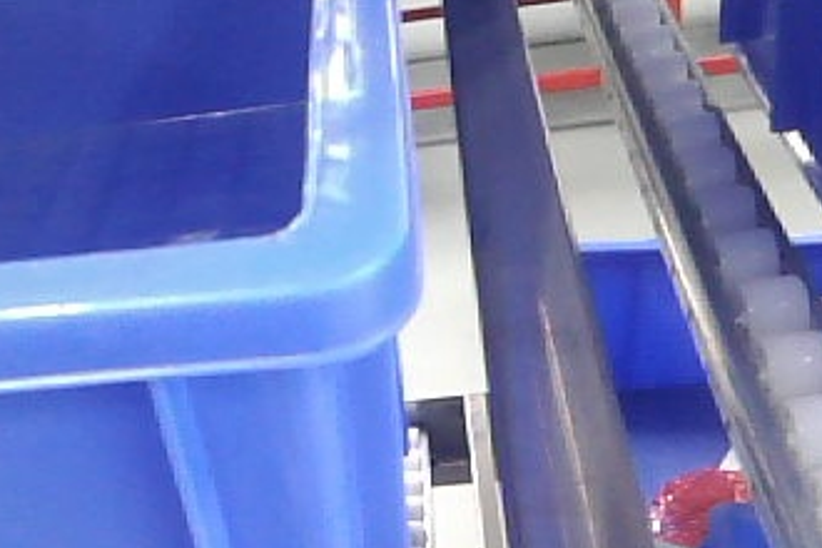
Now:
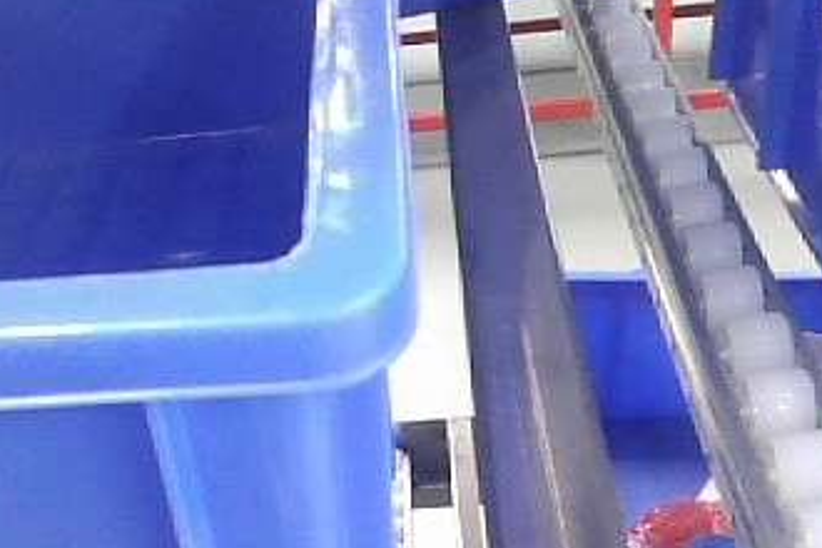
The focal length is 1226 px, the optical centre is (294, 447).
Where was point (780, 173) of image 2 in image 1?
[794, 135]
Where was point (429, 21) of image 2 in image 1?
out of view
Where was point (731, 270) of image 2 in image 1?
[745, 233]
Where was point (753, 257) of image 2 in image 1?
[767, 221]
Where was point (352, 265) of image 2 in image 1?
[354, 235]
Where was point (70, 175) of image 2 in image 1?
[77, 160]
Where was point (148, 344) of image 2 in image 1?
[149, 322]
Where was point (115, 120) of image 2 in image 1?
[121, 104]
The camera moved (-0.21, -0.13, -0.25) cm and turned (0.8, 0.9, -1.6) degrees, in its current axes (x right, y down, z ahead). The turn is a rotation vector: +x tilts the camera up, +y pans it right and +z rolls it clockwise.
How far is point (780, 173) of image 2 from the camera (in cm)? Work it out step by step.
In image 1: (794, 135)
Lens distortion: small
Without the rotation = (794, 135) rotated by (-0.8, -0.9, 1.6) degrees = (778, 169)
Parallax in y = 169 - 173 = -4 px, too small to triangulate
Estimated depth ≈ 60.4 cm
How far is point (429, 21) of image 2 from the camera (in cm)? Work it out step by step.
In image 1: out of view, so can't triangulate
Estimated depth ≈ 71.9 cm
